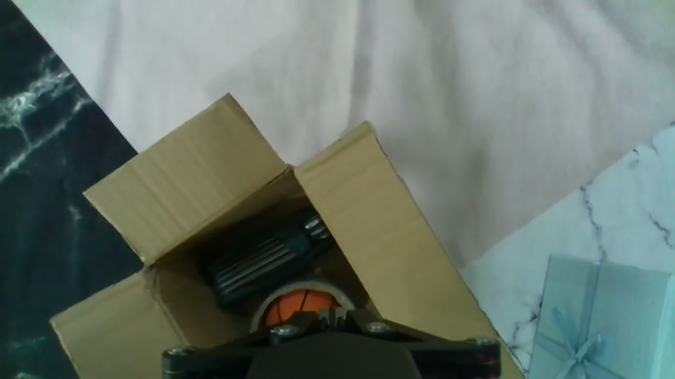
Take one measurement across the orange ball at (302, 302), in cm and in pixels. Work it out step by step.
Physical size ≈ 5.1 cm
Opposite edges: (267, 313), (330, 294)
Apparent size = sqrt((330 - 267)^2 + (313 - 294)^2) = 66 px
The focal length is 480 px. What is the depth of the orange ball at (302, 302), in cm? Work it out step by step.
Depth = focal length * physical size / apparent size = 480 * 5.1 / 66 = 37.1 cm
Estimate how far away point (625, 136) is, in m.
0.44
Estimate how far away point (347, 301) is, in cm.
36.6
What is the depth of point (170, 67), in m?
0.44
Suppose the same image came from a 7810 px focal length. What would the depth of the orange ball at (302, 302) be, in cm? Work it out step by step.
Depth = focal length * physical size / apparent size = 7810 * 5.1 / 66 = 603.5 cm
